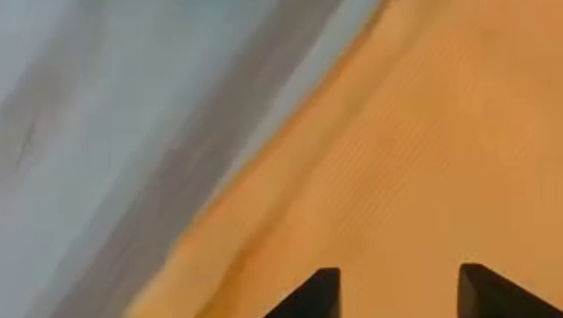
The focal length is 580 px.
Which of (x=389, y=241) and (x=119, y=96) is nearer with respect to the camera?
(x=389, y=241)

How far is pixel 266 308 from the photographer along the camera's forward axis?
201 mm

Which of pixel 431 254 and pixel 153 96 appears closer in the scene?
pixel 431 254

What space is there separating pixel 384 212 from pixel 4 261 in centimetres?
17.4

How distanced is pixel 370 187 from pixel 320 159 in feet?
0.074

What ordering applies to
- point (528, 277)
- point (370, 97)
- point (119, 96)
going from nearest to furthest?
point (528, 277), point (370, 97), point (119, 96)

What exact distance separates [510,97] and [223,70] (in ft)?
0.375

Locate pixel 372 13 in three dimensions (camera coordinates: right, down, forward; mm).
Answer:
(35, -54, 219)

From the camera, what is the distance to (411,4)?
0.212 m

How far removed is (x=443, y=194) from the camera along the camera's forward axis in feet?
0.610

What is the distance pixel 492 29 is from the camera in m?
0.195

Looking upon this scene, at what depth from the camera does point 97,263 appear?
0.242 m

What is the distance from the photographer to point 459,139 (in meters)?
0.189

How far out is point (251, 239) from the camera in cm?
21.2

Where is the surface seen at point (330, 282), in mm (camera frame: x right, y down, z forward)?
(9, 21, 97)

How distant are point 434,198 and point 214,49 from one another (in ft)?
0.375

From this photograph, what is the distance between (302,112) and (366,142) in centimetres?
2.9

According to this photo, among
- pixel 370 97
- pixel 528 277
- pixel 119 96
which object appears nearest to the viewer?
pixel 528 277

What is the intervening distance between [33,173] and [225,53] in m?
0.105

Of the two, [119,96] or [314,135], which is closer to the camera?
[314,135]

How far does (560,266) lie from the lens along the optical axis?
163 millimetres

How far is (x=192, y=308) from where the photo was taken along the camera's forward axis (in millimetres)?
215

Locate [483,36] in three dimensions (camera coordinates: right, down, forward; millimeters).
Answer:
(70, -42, 196)
